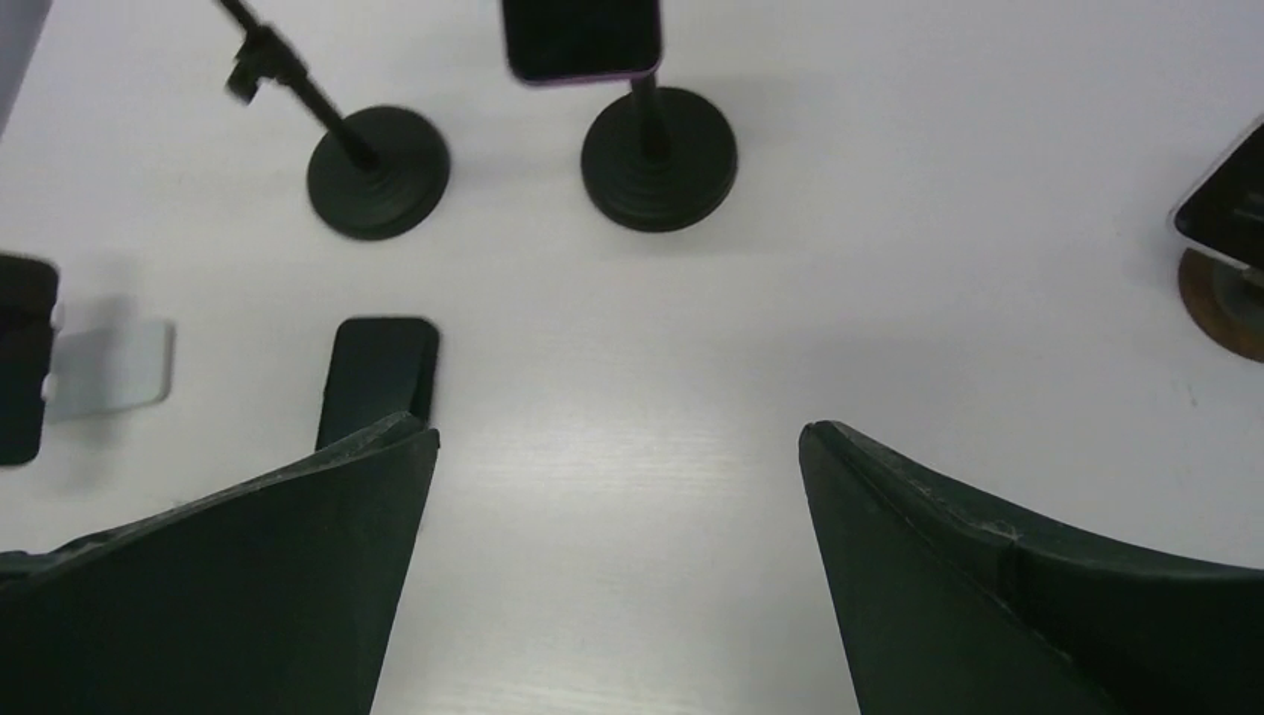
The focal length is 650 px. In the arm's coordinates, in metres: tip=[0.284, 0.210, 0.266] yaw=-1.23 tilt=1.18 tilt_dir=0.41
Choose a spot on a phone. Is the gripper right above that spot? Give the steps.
Phone: pixel (577, 40)
Going straight down, the gripper lands at: (688, 508)
Offset right in the image ≈ -0.031 m
Offset up in the image ≈ 0.185 m
Image right, in the arm's axes = (cos(yaw), sin(yaw)) = (cos(-1.23), sin(-1.23)) = (0.334, -0.942)
Image up, in the arm's axes = (-sin(yaw), cos(yaw)) = (0.942, 0.334)
Move = offset right × image right + offset up × image up = -0.031 × (0.334, -0.942) + 0.185 × (0.942, 0.334) = (0.164, 0.091) m
New position = tip + move = (0.284, 0.210) + (0.164, 0.091) = (0.448, 0.301) m
Distance to move = √(0.164² + 0.091²) = 0.188 m
Lined up (within 0.02 m)? 0.188 ≥ 0.02, so no
